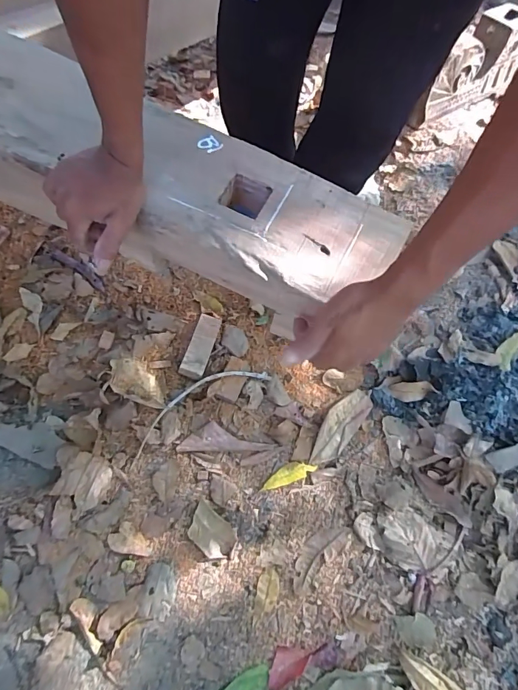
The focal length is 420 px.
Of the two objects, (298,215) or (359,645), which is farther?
(359,645)

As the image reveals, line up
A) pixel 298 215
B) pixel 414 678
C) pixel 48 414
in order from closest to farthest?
pixel 298 215 → pixel 414 678 → pixel 48 414

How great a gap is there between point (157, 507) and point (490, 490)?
2.202 ft

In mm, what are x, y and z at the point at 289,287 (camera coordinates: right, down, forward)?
(34, -63, 456)

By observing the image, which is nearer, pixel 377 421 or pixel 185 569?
pixel 185 569

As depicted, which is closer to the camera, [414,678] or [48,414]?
[414,678]

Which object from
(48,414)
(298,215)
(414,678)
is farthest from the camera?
(48,414)

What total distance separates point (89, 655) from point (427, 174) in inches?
51.09

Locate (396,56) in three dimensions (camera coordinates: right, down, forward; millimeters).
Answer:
(194, -407, 586)

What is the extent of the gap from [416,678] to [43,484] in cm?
78.7

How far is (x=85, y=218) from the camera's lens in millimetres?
439

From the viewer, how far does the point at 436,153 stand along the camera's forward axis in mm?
1099

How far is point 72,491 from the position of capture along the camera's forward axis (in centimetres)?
79.6

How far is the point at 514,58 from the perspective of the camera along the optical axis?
3.678ft

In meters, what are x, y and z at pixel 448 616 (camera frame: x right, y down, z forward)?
(0.367, 0.524, 0.804)

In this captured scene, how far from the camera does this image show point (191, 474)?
86.6 centimetres

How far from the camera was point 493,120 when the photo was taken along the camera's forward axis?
0.312 m

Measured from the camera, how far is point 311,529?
2.768ft

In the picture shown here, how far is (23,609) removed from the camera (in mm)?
766

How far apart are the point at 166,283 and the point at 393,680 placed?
3.004 ft

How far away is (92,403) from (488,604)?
2.894 ft

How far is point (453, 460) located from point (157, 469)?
61.3 cm

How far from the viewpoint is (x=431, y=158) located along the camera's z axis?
1097 millimetres
